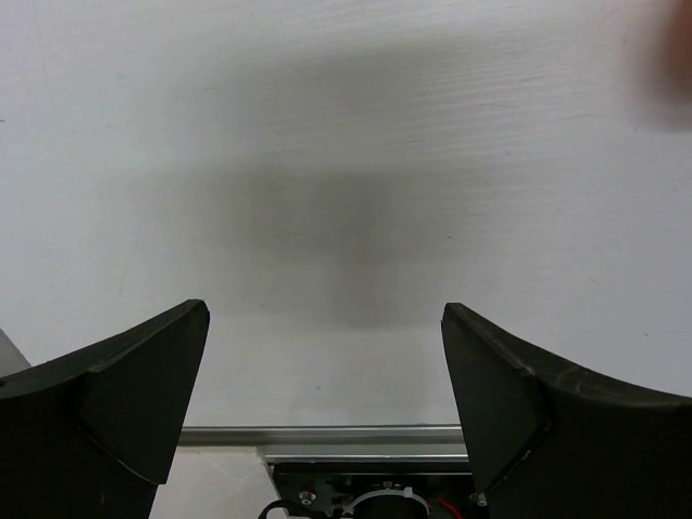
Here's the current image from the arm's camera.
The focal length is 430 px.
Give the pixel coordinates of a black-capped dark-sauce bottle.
Can't see any black-capped dark-sauce bottle
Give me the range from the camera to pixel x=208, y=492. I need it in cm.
About 40.7cm
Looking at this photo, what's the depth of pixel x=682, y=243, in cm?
About 20.9cm
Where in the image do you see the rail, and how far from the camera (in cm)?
x=324, y=436, 33.5cm
